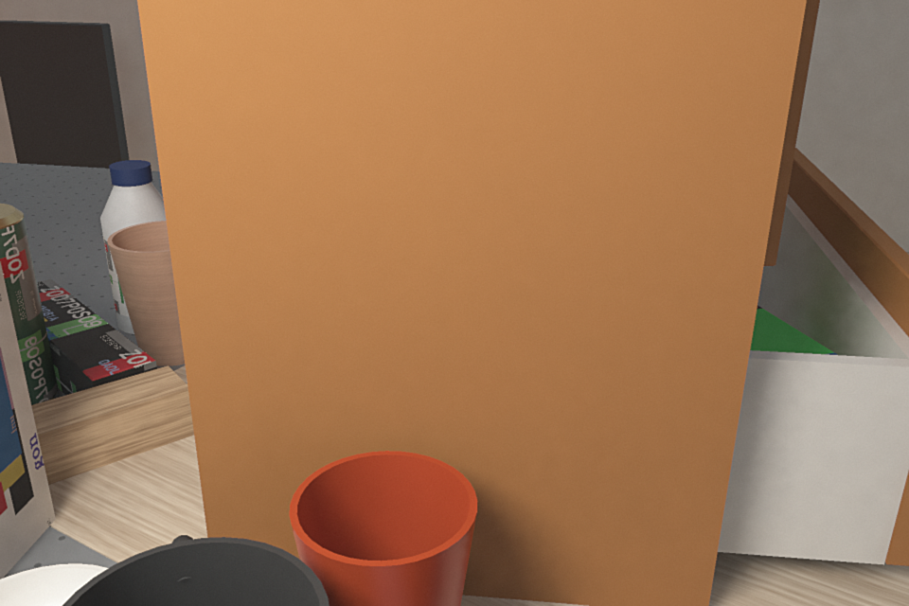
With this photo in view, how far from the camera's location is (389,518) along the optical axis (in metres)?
0.388

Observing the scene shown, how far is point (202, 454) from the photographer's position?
41.1 centimetres

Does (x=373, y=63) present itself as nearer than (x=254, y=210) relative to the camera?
Yes

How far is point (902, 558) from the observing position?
1.381 ft

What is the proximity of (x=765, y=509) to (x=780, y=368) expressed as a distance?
77mm

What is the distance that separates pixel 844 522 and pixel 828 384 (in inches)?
3.01

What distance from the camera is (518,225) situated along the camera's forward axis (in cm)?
34.9

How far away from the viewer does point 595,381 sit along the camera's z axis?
0.373m

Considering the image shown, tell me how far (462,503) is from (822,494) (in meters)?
0.180

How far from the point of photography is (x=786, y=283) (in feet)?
1.941

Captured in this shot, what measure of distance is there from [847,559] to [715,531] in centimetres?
8.3

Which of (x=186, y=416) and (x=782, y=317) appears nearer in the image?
(x=186, y=416)

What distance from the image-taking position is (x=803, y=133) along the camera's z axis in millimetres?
3319

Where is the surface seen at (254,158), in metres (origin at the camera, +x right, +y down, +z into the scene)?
(-0.080, -0.058, 0.350)

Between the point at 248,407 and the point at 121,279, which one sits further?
the point at 121,279

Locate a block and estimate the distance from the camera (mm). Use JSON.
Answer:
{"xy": [112, 422], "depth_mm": 520}

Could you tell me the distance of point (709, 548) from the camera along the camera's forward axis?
15.78 inches

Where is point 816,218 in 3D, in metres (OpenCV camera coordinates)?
(0.232, -0.054, 0.559)
